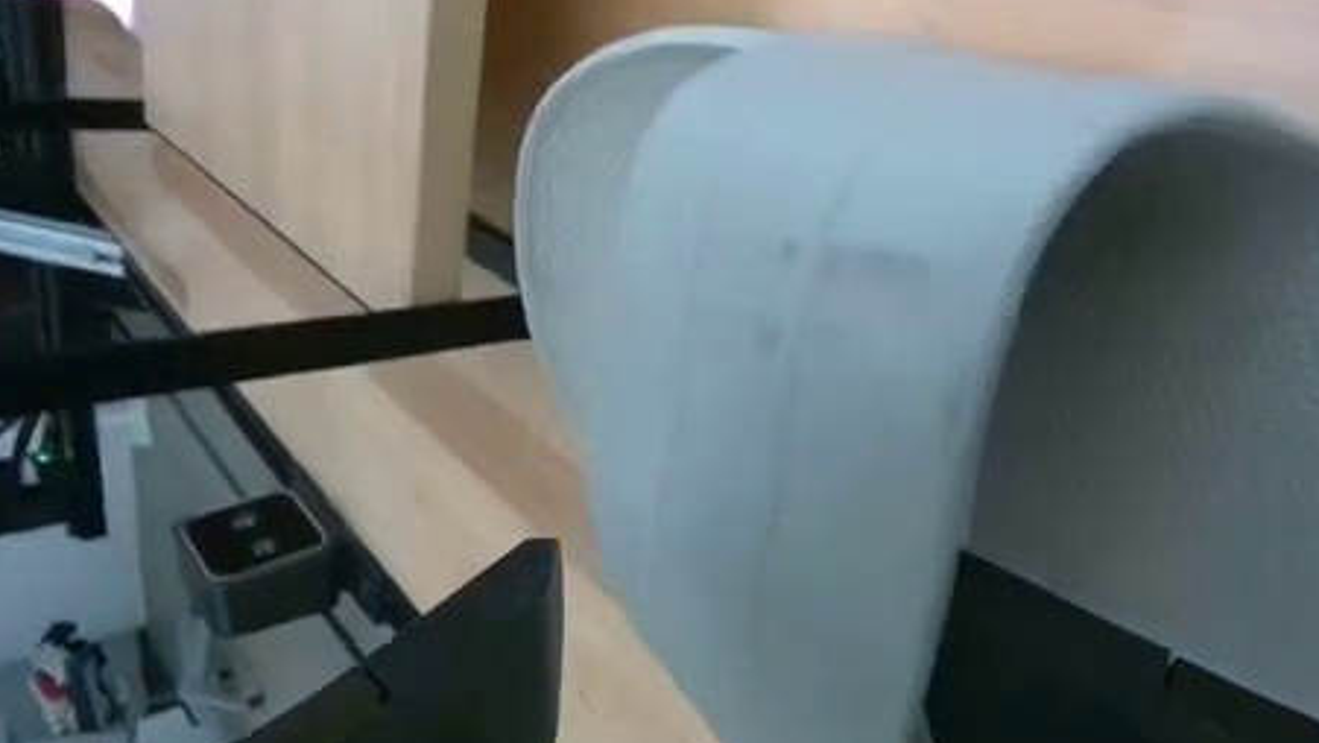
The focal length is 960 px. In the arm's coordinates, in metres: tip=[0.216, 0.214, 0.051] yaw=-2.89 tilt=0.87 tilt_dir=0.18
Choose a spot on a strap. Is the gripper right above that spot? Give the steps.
Strap: at (794, 334)
Going straight down, the gripper lands at: (759, 574)
Offset right in the image ≈ 0.004 m
Offset up in the image ≈ 0.029 m
Image right, in the arm's axes = (cos(yaw), sin(yaw)) = (cos(-2.89), sin(-2.89)) = (-0.969, -0.249)
Image up, in the arm's axes = (-sin(yaw), cos(yaw)) = (0.249, -0.969)
Move = offset right × image right + offset up × image up = 0.004 × (-0.969, -0.249) + 0.029 × (0.249, -0.969) = (0.003, -0.029) m
Target = tip + move = (0.216, 0.214) + (0.003, -0.029) = (0.219, 0.185) m
Distance to move = √(0.003² + (-0.029)²) = 0.029 m
Lined up (within 0.02 m)? 0.029 ≥ 0.02, so no
